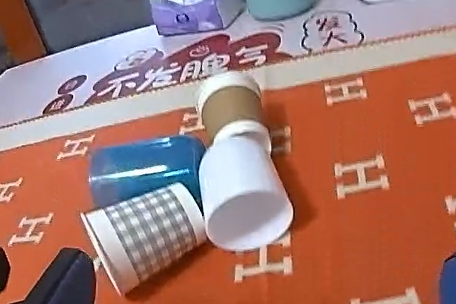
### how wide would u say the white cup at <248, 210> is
2.5 inches

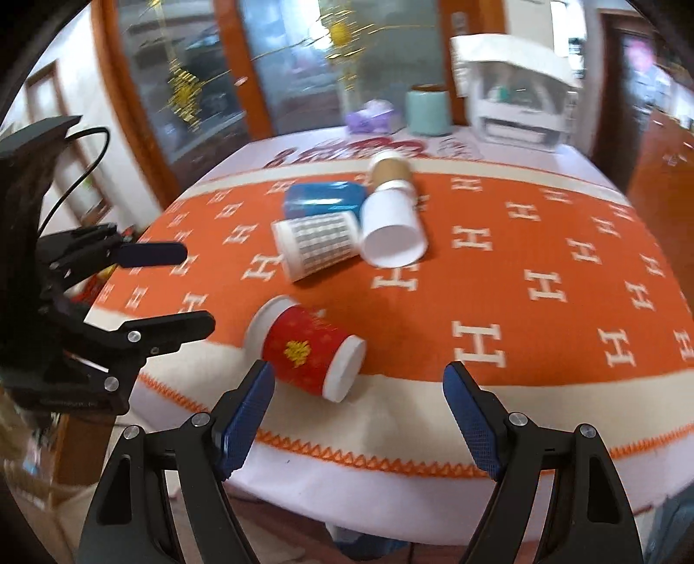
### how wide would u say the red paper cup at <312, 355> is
2.2 inches

